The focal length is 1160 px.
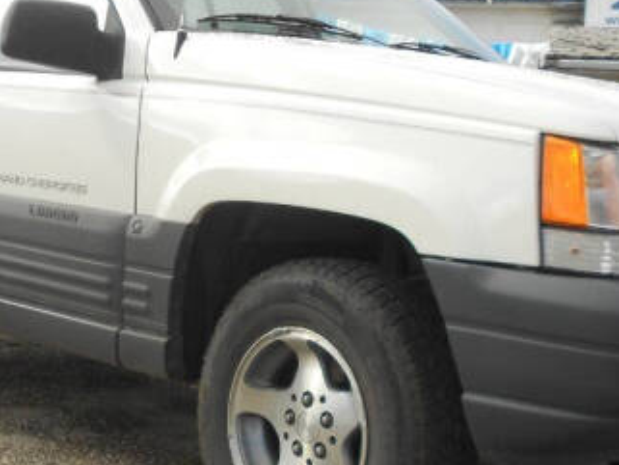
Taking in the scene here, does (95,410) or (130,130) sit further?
(95,410)

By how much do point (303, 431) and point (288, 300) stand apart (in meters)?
0.32

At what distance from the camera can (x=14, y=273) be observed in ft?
11.7

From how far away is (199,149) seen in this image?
3.02 meters

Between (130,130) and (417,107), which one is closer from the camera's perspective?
(417,107)

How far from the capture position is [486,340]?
2388mm

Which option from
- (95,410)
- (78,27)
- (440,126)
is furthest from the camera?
(95,410)

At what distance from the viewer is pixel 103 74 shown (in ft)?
10.8

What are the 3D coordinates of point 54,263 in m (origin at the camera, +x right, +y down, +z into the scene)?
(-0.74, 0.09, 3.43)

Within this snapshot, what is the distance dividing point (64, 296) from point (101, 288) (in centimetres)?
18

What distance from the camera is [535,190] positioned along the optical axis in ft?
7.76

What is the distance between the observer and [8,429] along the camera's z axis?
4122 mm

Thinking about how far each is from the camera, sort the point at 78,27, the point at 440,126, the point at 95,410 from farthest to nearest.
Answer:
the point at 95,410 > the point at 78,27 > the point at 440,126

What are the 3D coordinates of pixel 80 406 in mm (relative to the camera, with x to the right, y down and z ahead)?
(-895, 678, 4521)

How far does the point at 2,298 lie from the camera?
11.9ft

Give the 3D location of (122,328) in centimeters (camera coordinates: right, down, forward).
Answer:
(-52, 27, 324)

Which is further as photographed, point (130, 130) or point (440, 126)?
point (130, 130)

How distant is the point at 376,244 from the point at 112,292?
82 centimetres

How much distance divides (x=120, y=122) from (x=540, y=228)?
1.37m

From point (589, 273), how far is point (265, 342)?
873 millimetres

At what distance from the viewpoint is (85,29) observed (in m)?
3.14

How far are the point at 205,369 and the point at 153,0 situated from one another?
3.48 feet

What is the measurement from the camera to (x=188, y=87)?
3097 millimetres
